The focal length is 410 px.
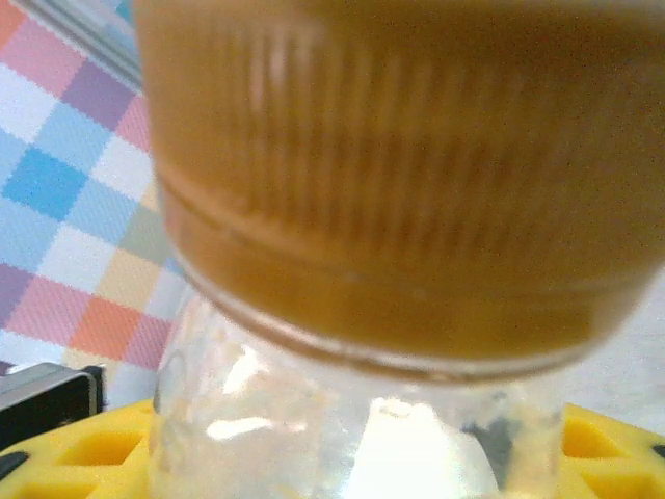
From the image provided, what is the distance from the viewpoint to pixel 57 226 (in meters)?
0.629

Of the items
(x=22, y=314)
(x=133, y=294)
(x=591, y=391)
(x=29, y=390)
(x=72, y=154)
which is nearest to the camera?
(x=29, y=390)

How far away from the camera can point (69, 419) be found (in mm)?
161

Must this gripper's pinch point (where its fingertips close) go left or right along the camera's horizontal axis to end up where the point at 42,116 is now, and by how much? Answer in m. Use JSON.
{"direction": "left", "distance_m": 0.437}

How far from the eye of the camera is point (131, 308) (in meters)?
0.706

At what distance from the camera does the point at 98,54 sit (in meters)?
0.666

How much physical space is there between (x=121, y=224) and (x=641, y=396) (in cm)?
72.3

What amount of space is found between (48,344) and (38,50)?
44.8cm

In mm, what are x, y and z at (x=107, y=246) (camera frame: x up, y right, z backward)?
(7, -369, -680)

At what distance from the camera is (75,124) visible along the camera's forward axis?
2.130 ft

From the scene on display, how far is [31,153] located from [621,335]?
760mm

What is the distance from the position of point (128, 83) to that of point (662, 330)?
802mm

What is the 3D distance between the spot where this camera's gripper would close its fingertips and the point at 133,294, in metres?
0.706

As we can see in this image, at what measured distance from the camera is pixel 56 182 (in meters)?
0.629

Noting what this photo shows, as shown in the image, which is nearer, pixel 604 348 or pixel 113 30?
pixel 604 348

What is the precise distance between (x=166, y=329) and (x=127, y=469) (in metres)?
0.752

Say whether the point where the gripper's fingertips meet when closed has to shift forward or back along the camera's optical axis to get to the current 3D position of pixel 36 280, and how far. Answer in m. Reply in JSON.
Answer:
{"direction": "forward", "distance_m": 0.516}

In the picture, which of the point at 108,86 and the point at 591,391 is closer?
the point at 591,391

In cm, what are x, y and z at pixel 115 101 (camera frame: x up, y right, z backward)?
(25.6, -36.3, -69.4)

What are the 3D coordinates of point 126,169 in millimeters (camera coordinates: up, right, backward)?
(141, -350, -704)

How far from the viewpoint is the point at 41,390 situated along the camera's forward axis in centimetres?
14.8

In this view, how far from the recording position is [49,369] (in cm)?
16.1

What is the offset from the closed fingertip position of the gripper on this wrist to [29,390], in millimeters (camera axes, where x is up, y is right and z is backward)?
(-15, -110, -54)

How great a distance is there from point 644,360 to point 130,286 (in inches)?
27.76

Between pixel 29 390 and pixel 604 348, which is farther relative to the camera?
pixel 604 348

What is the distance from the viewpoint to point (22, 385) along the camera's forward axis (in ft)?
0.486

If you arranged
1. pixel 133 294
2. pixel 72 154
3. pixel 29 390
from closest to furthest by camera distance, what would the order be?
1. pixel 29 390
2. pixel 72 154
3. pixel 133 294
